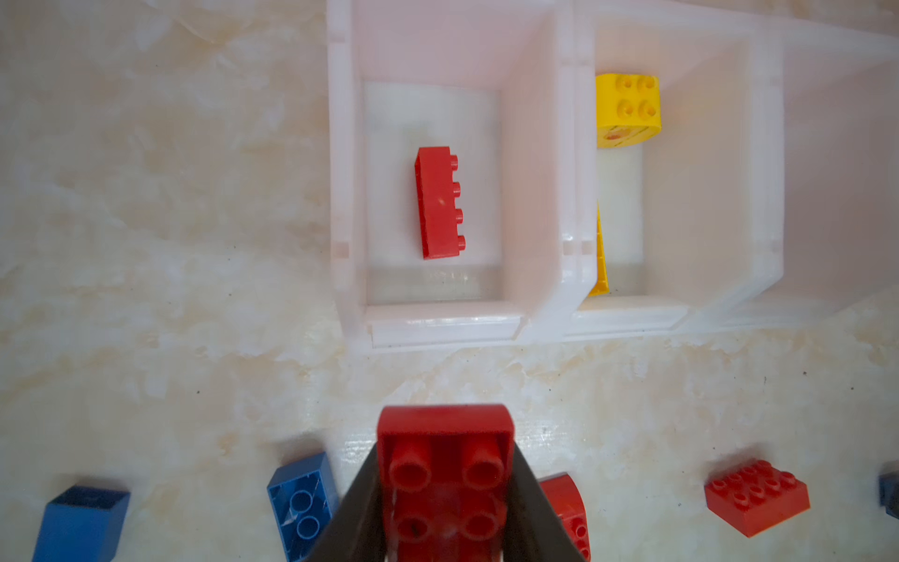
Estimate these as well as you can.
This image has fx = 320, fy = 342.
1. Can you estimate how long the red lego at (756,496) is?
My estimate is 6.6 cm.
